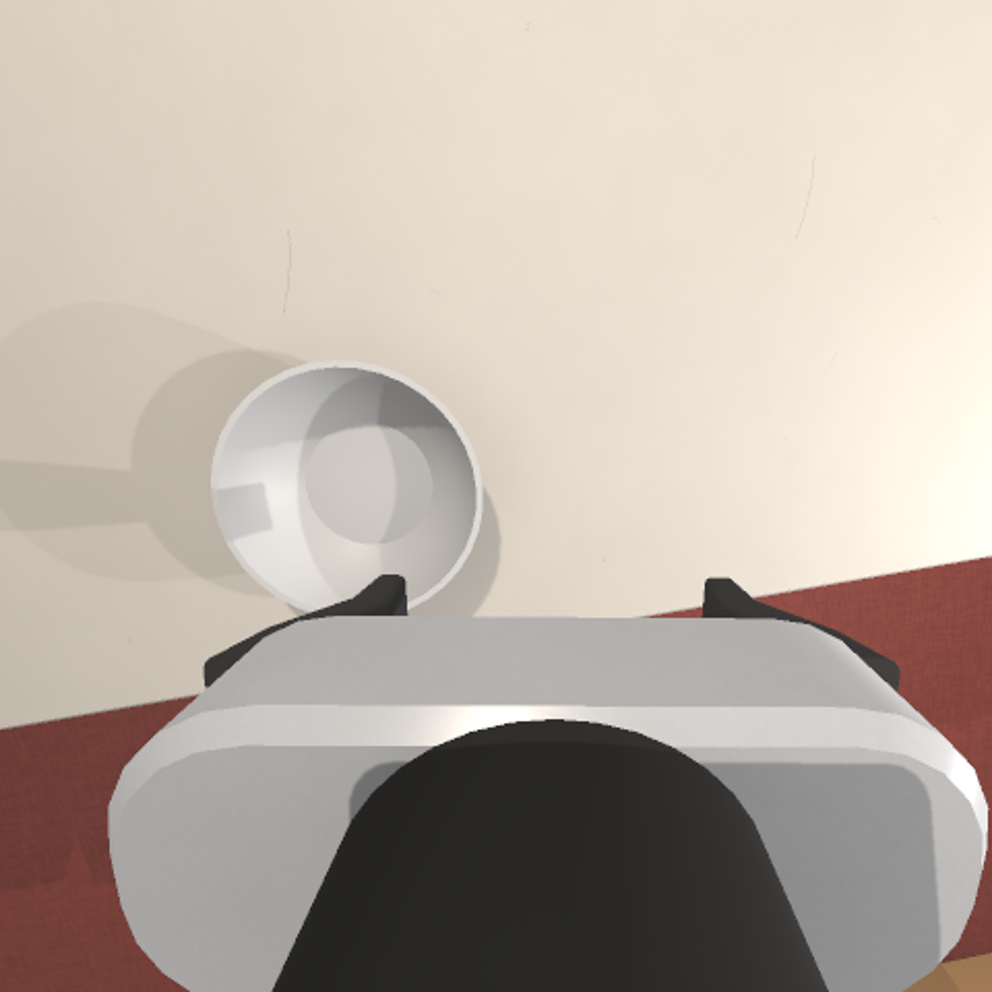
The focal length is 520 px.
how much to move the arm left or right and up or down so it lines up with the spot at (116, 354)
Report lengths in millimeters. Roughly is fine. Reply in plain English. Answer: Jog 208 mm left and 74 mm up.
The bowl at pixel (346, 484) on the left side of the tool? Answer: yep
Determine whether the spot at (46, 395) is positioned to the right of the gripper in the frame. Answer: nope
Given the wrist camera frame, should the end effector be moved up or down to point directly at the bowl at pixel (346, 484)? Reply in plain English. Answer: The gripper should go up.
